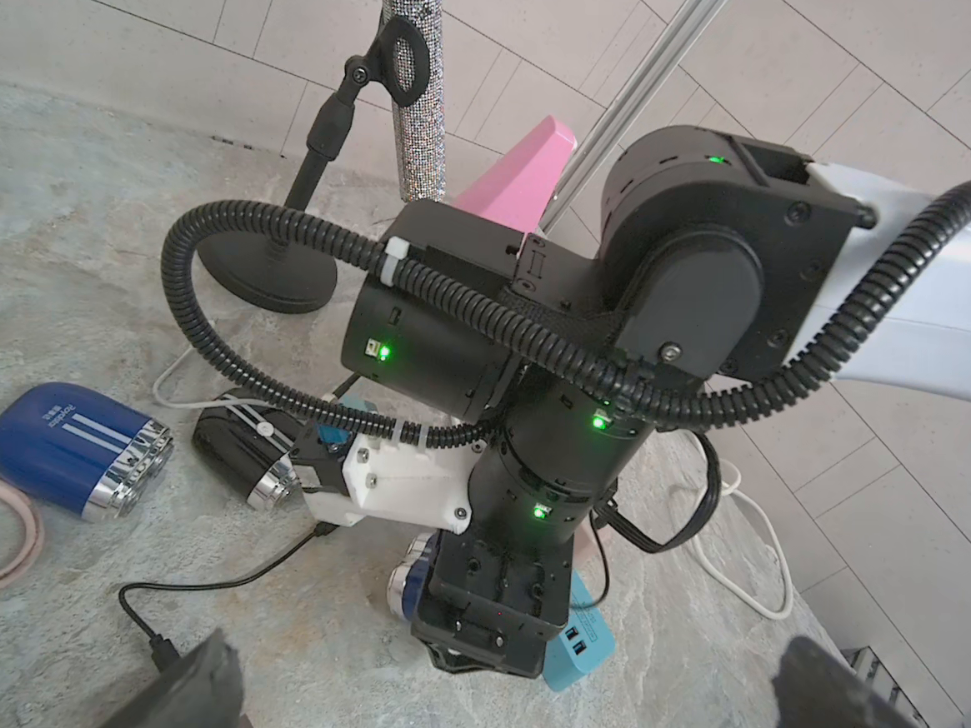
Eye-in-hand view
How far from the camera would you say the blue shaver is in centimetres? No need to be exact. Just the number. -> 28
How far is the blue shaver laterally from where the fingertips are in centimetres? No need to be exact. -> 22 to the left
